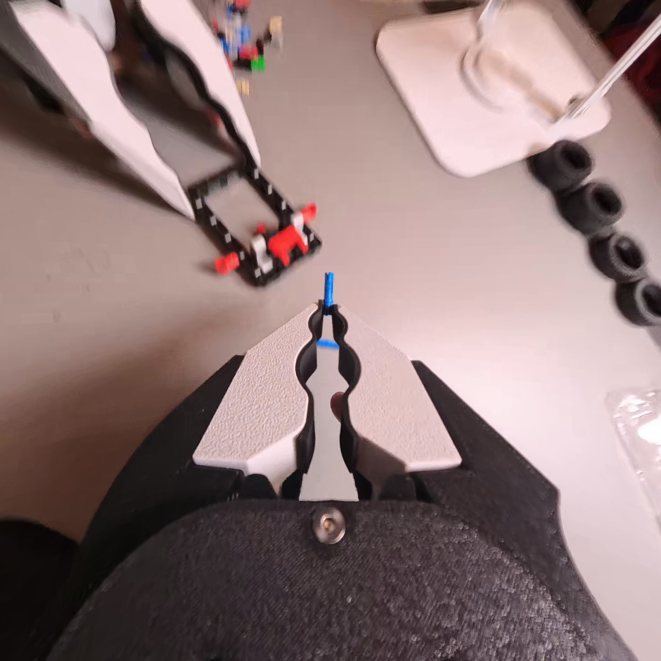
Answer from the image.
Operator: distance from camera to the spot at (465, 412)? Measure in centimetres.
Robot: 7.6 cm
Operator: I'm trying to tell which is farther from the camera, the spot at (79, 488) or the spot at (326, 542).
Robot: the spot at (79, 488)
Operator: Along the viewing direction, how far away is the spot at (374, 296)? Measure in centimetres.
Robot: 21.2 cm
